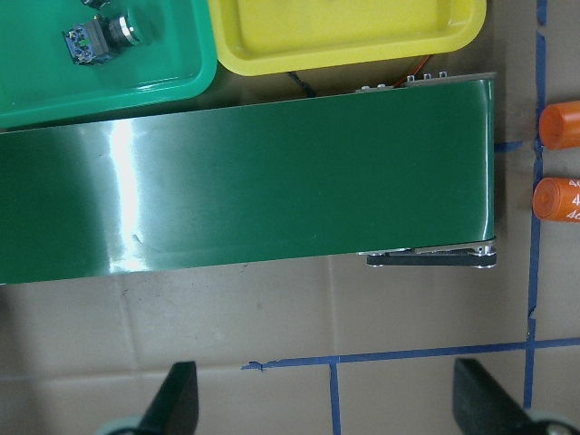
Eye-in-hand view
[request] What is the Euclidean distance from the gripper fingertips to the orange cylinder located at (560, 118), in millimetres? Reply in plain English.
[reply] The separation between the fingertips and the orange cylinder located at (560, 118) measures 391 mm.
